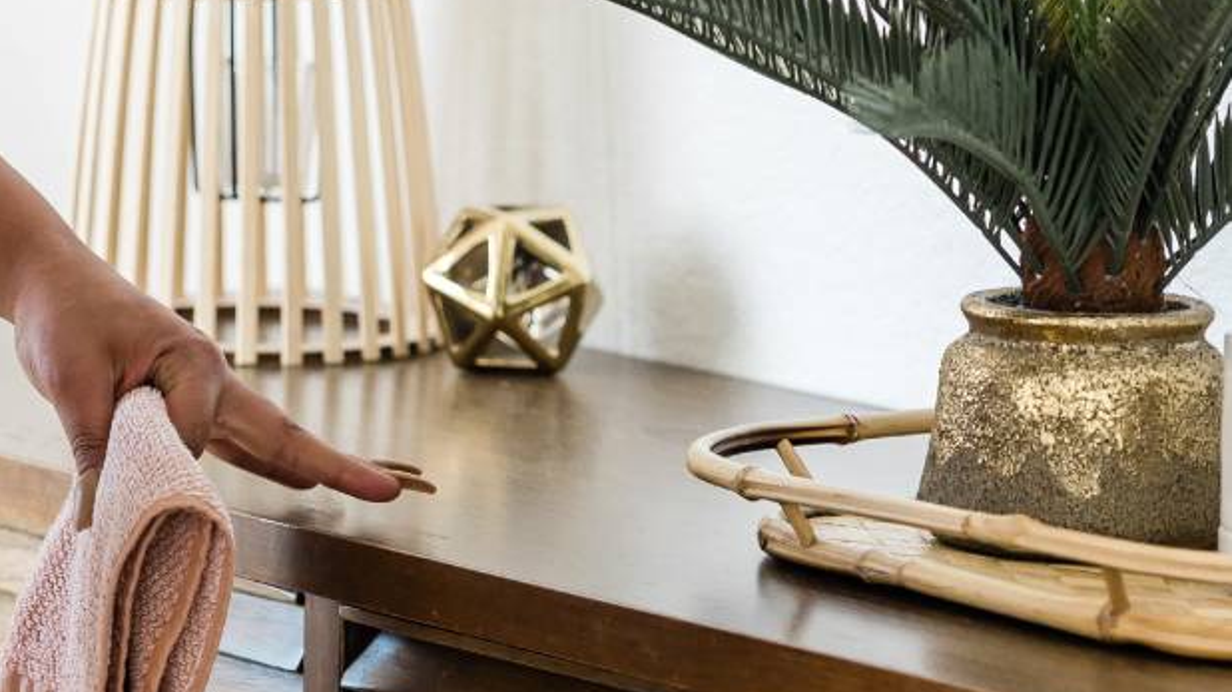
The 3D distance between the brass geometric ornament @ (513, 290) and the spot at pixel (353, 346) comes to 13cm.
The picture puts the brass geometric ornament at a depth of 265cm.
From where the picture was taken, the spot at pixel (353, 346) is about 274cm away.
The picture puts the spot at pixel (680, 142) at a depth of 275cm.
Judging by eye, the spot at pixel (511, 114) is 288cm from the camera.
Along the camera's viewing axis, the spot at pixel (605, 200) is 282cm out.
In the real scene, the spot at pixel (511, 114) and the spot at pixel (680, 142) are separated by 17cm, point to point.
